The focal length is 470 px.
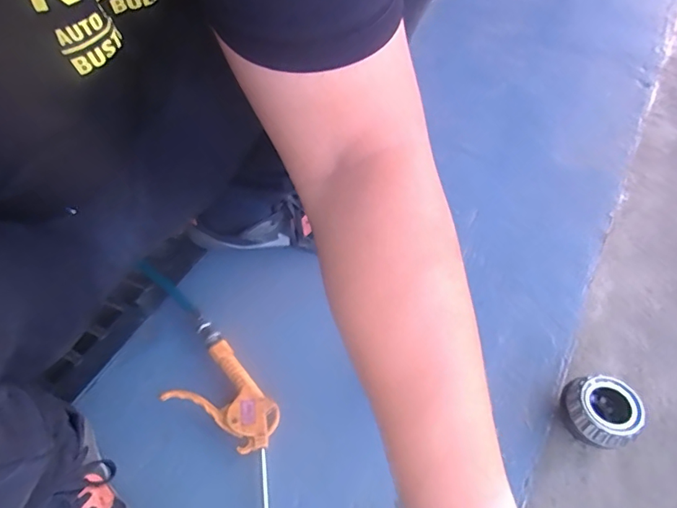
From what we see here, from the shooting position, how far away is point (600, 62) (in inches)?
36.08

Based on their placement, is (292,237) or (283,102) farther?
(292,237)

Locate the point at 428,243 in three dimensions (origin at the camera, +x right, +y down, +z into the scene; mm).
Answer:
(53, -6, 275)

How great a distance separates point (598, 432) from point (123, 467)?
489 millimetres

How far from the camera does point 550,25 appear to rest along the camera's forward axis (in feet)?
3.319

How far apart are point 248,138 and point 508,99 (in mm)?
628

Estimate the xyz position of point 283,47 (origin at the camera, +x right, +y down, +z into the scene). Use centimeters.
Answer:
(-2.8, -10.4, 23.9)

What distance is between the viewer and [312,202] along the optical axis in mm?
306

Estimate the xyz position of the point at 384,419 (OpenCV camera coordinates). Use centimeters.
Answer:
(2.8, 10.0, 28.4)

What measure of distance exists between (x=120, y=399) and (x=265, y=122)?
0.409 metres

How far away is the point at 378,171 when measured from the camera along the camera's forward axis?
275 millimetres

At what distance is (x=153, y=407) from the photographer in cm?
54.3

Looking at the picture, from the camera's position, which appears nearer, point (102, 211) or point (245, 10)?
point (245, 10)

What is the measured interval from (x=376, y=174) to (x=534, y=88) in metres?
0.737

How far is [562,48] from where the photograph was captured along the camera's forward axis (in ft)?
3.092

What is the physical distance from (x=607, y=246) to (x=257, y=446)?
20.62 inches

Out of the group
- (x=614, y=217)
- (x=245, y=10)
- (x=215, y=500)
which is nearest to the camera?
(x=245, y=10)

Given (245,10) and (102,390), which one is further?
(102,390)

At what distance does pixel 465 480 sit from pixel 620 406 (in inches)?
12.87

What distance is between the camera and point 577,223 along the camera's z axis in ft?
2.229

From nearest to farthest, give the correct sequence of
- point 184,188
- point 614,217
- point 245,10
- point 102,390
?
1. point 245,10
2. point 184,188
3. point 102,390
4. point 614,217

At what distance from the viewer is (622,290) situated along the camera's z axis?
2.001ft

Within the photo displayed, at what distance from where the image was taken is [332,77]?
0.804ft
